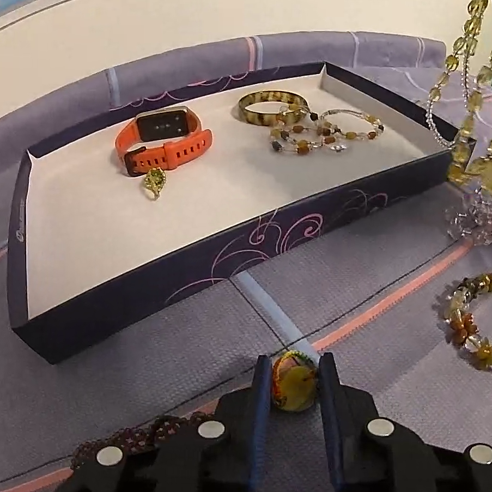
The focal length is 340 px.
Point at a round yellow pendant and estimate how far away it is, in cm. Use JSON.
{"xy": [293, 387], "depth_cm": 11.7}
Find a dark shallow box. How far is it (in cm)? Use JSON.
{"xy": [158, 278], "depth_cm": 12.8}
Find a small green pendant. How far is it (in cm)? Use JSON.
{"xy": [153, 181], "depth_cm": 19.0}
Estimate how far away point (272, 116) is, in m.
0.24
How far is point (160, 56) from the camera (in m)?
0.28
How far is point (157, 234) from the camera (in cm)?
17.0
